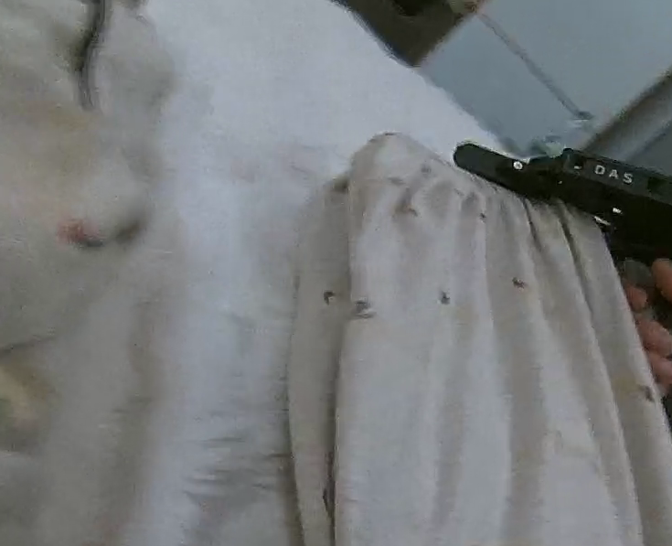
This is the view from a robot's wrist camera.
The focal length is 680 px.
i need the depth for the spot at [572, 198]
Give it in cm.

Roughly 34.3 cm.

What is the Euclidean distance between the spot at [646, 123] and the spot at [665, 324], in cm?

Roughly 194.6 cm.

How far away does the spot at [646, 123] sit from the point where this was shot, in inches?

Roughly 78.9 in.

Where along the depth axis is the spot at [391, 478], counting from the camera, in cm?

Roughly 16.4 cm.

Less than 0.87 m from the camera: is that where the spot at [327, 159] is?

Yes.

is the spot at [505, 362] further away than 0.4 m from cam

No.

